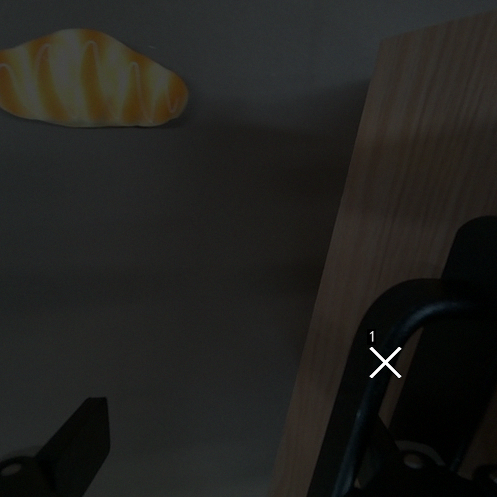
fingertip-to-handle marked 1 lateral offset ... 4.9cm right.
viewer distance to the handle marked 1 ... 11.4cm.
